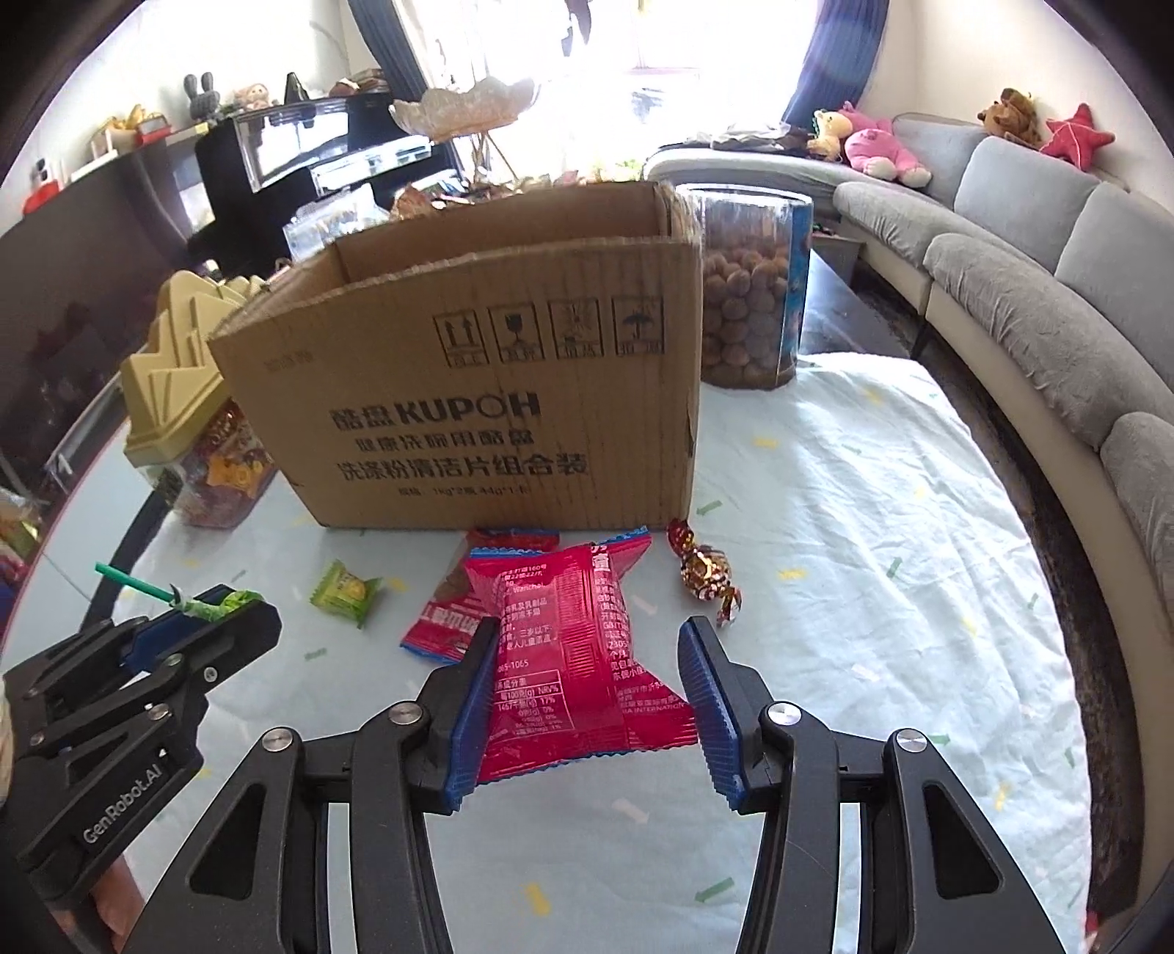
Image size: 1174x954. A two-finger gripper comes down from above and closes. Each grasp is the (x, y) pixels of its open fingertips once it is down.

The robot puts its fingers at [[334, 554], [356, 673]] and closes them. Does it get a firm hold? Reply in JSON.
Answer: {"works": false, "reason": "slips"}

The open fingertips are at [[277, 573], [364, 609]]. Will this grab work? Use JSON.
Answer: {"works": false, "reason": "finger_hits_object"}

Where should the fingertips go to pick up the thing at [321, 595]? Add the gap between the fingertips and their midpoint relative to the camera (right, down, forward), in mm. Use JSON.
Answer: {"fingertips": [[299, 586], [402, 628]], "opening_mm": 87, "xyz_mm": [-137, 55, 219]}

